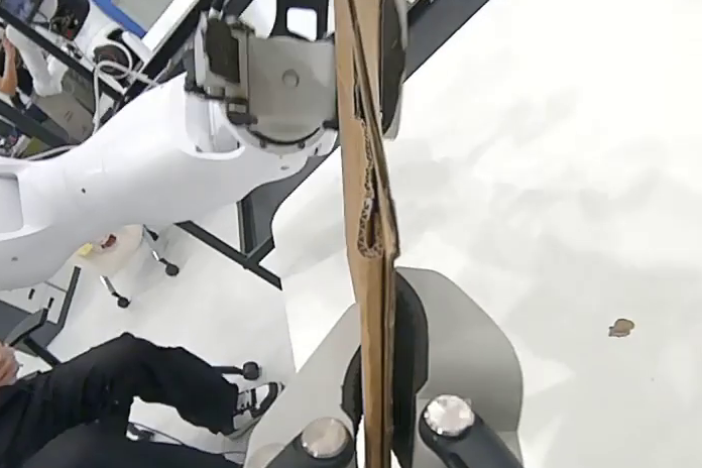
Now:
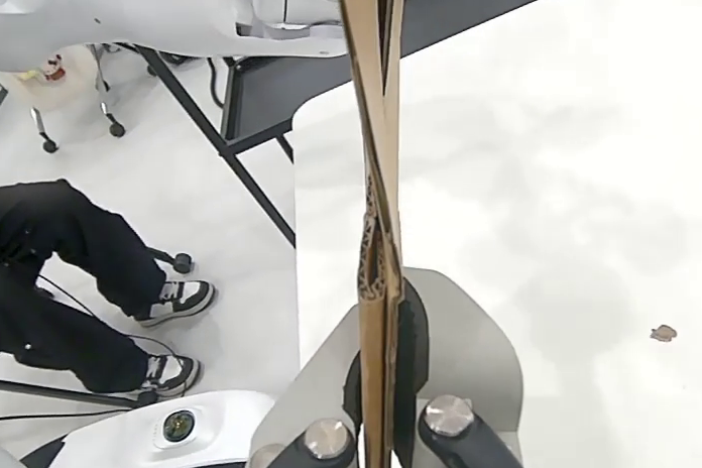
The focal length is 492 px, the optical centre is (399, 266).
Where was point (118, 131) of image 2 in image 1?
[173, 271]
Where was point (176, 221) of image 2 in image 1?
[236, 335]
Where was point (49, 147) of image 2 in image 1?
[123, 303]
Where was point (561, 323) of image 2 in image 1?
[526, 342]
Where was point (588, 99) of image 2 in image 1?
[511, 112]
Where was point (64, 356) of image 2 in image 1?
out of view
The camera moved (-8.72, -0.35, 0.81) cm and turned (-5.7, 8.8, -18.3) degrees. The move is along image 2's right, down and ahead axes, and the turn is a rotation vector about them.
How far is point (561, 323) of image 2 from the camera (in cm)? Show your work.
In image 1: (526, 342)
Lens distortion: small
Without the rotation = (526, 342) rotated by (5.7, -8.8, 18.3) degrees = (427, 315)
Shift in x = 427 - 561 = -134 px
Pixels from centre = 427 - 399 = 28 px
Depth = (focal length · move right - pixels from centre · move ahead) / shift = (492 · (-8.72) - 28 · 0.81) / (-134) = (-4290.24 - 22.68) / (-134) = -4312.92 / (-134) = 32.2 cm
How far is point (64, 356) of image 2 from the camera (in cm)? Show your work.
In image 1: out of view, so can't triangulate
Depth by eye ≈ 91.0 cm
